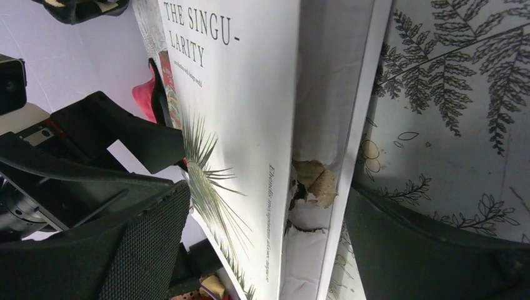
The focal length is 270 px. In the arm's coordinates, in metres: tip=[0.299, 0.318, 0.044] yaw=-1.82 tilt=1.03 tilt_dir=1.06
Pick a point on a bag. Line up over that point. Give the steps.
Bag: pixel (70, 14)
Spot straight below the gripper: (266, 186)
Offset right in the picture ≈ -0.428 m
Offset up in the picture ≈ 0.032 m
Picture right, in the arm's axes = (cos(yaw), sin(yaw)) = (cos(-1.82), sin(-1.82)) = (-0.247, -0.969)
Picture up, in the arm's axes = (-sin(yaw), cos(yaw)) = (0.969, -0.247)
Move = offset right × picture right + offset up × picture up = -0.428 × (-0.247, -0.969) + 0.032 × (0.969, -0.247) = (0.137, 0.407) m
New position = tip + move = (0.299, 0.318) + (0.137, 0.407) = (0.436, 0.725) m
Length of the move = √(0.137² + 0.407²) = 0.429 m
Lined up before the move (within 0.02 m)? 0.429 ≥ 0.02, so no
